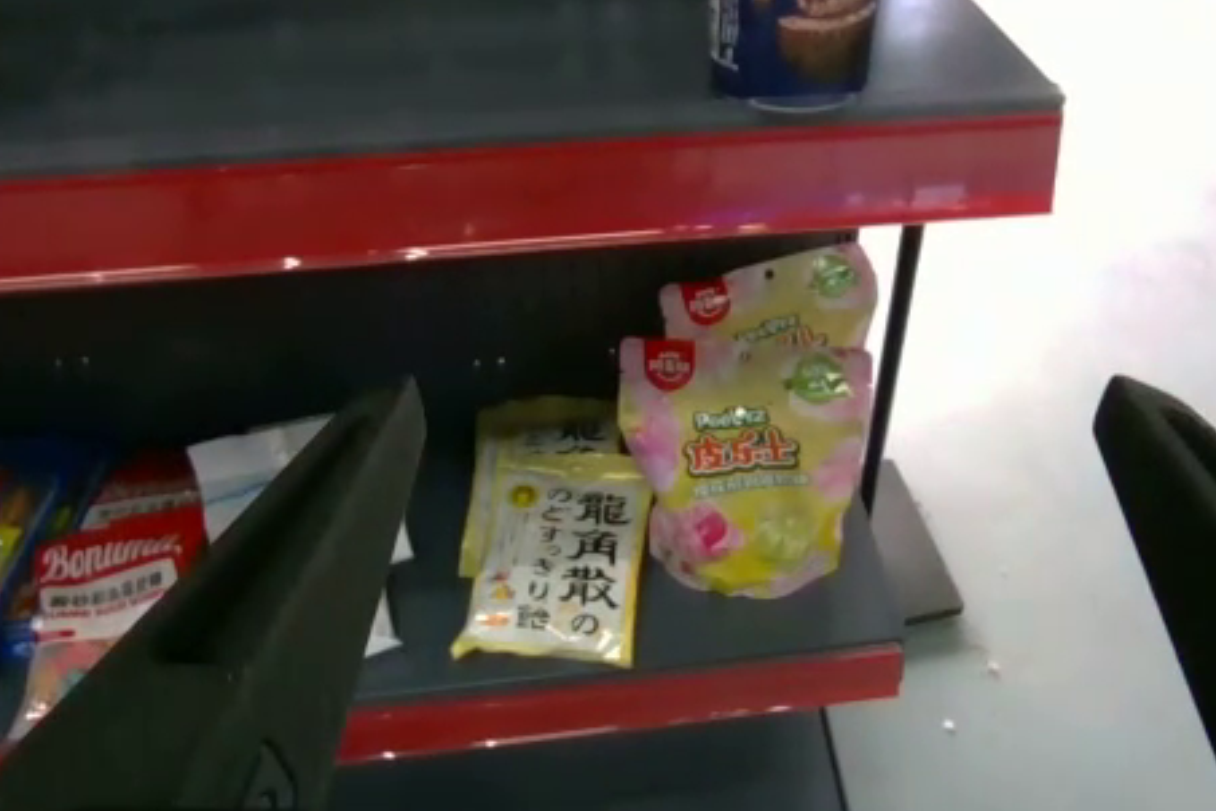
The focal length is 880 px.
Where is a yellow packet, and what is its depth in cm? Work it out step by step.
Pixel: (556, 584)
Edges: (490, 550), (637, 567)
Size in the image = √((637 - 490)² + (567 - 550)²) = 148 px
Physical size ≈ 11.8 cm
Depth = focal length × physical size / size in the image = 880 × 11.8 / 148 = 70.2 cm
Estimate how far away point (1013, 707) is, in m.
1.251
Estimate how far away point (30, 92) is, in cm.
37.6
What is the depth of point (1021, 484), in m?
1.546
